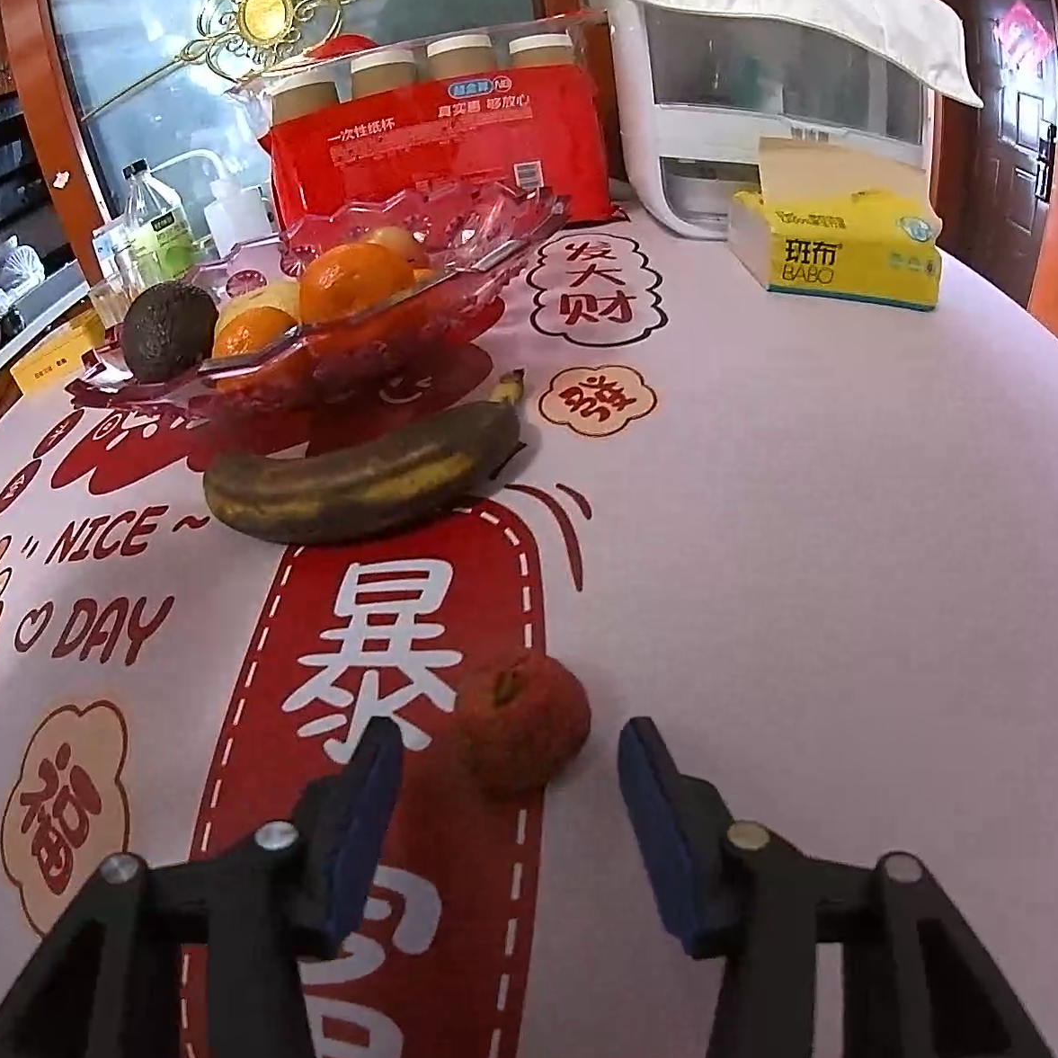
Vertical direction of the small red fruit near (520, 715) from the yellow tissue box near (840, 221) in the frame: down
The yellow tissue box near (840, 221), compared to the small red fruit near (520, 715), appears on the right side in the image.
Relative to the yellow tissue box near (840, 221), the small red fruit near (520, 715) in camera depth is closer.
